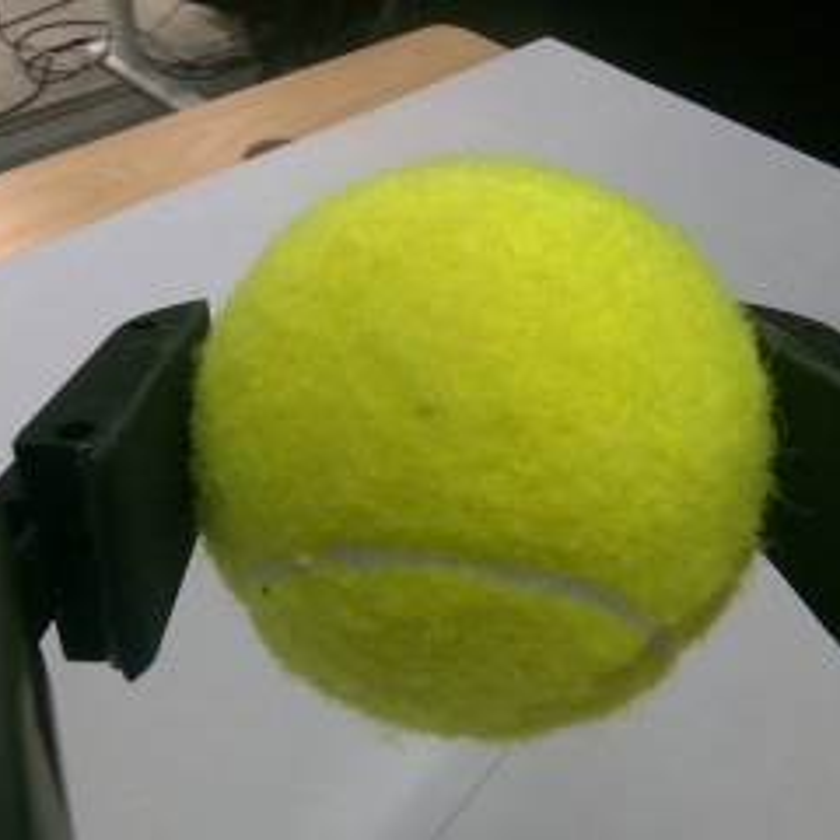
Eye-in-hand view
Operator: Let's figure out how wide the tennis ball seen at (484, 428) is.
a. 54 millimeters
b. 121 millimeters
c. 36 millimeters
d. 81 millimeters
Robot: a
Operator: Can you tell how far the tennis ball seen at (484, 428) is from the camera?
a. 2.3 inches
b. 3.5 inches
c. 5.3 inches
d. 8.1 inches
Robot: a
